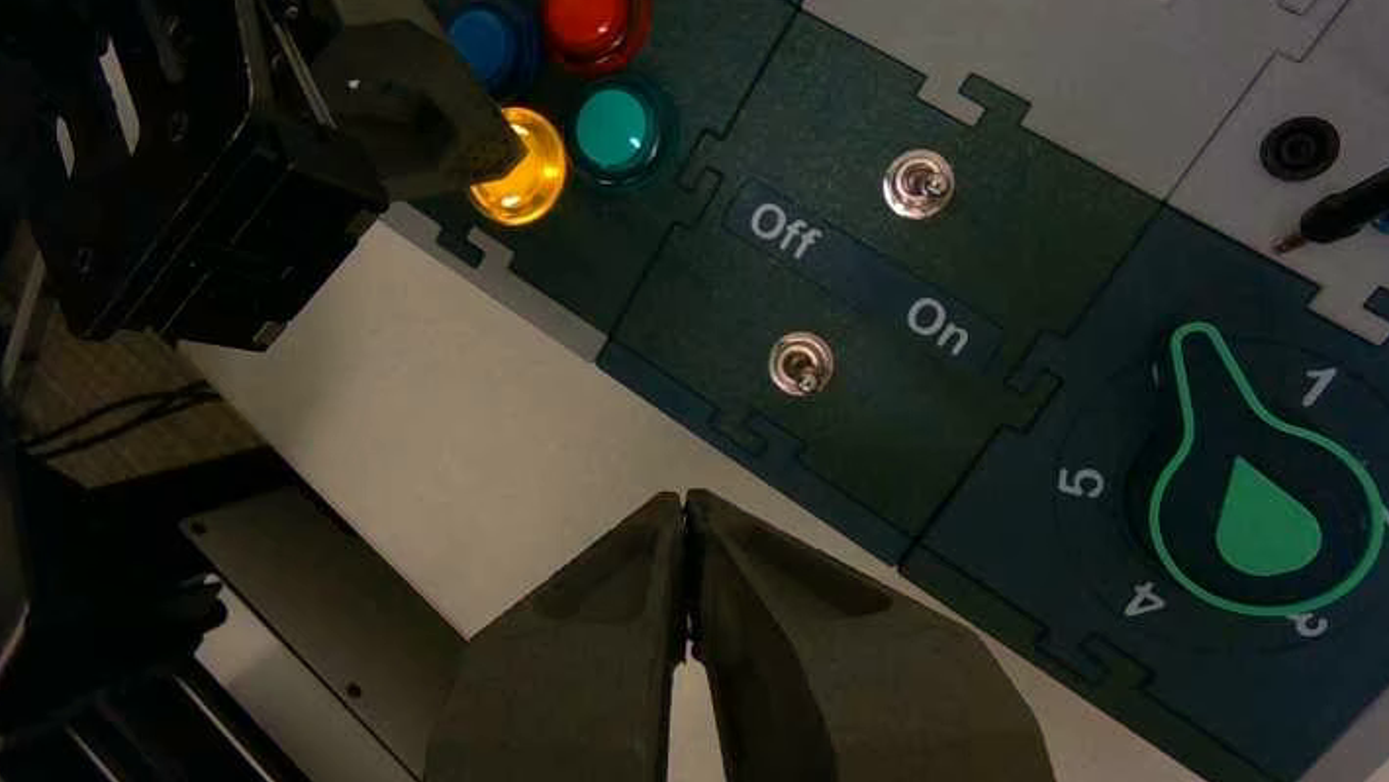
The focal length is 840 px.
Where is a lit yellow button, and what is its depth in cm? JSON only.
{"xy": [529, 177], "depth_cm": 23.1}
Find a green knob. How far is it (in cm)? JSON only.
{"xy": [1258, 496], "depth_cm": 17.2}
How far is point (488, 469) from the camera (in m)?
0.321
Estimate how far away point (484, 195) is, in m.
0.235
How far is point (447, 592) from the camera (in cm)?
33.5
